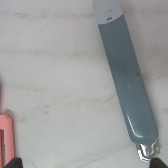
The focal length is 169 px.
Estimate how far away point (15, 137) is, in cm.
21.5
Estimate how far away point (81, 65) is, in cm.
19.1
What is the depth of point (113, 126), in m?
0.18
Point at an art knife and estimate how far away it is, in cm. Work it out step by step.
Location: (127, 75)
Edge pixels: (112, 78), (140, 70)
Apparent size = sqrt((140 - 112)^2 + (78 - 70)^2) = 29 px
Real size ≈ 2.7 cm
Depth = focal length * real size / apparent size = 169 * 2.7 / 29 = 15.7 cm
